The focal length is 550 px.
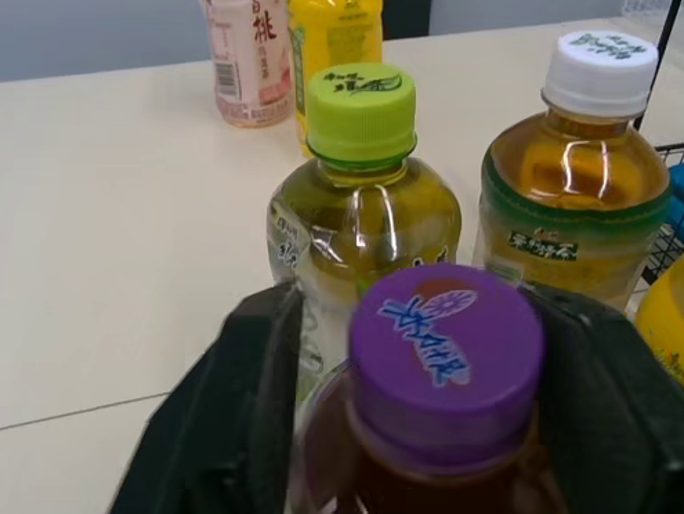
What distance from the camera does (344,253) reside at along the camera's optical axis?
0.152 metres

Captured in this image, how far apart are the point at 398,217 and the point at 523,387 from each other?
0.284 ft

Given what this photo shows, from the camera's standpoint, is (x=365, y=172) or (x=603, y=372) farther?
(x=365, y=172)

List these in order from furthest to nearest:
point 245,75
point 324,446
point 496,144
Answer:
point 245,75 → point 496,144 → point 324,446

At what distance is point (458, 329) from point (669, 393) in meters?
0.027

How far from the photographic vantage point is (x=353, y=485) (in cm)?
8.4

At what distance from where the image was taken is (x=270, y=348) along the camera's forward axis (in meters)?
0.074

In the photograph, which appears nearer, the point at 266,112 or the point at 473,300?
the point at 473,300

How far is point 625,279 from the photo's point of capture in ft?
0.593

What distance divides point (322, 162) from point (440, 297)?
0.077 m

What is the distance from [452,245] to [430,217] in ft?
0.044

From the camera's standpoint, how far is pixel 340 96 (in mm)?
137

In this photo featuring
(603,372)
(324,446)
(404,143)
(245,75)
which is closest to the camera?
(603,372)

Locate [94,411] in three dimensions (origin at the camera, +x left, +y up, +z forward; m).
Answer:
(0.112, -0.070, 0.251)

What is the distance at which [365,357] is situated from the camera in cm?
7.4

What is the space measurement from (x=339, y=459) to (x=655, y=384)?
48 millimetres

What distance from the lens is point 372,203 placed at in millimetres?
151

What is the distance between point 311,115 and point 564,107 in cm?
7.6

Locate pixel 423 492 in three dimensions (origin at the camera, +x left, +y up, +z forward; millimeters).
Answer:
(-12, -34, 78)

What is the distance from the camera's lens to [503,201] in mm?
176

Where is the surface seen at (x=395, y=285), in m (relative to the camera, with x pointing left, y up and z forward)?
(-0.009, -0.004, 0.086)

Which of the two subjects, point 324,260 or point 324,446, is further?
point 324,260

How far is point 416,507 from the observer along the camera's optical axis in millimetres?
78
